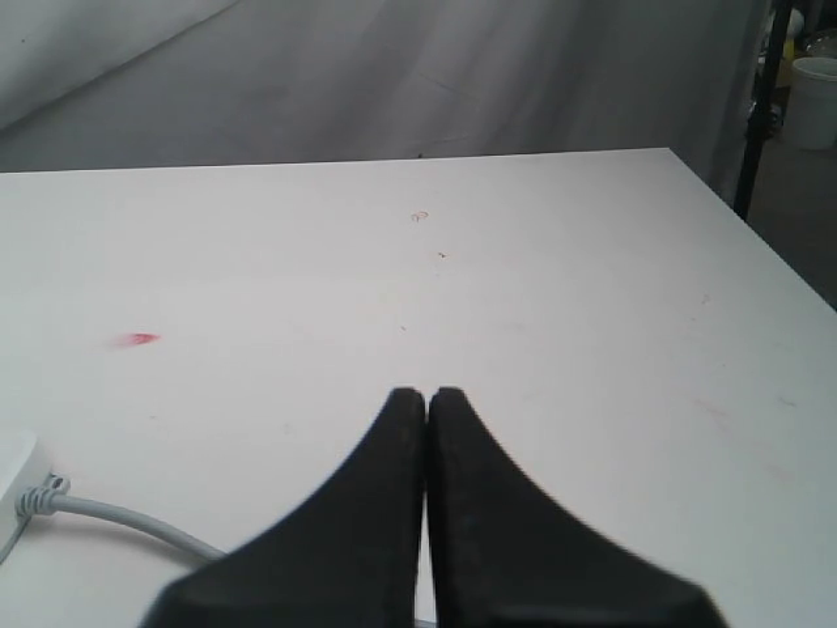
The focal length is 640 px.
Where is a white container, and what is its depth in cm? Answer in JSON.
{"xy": [808, 130], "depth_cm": 254.2}
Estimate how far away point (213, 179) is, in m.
0.640
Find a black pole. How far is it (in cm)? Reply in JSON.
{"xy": [760, 118], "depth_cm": 91.5}
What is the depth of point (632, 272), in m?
0.491
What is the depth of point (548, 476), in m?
0.331
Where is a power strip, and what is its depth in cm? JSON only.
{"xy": [24, 463], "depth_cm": 30.1}
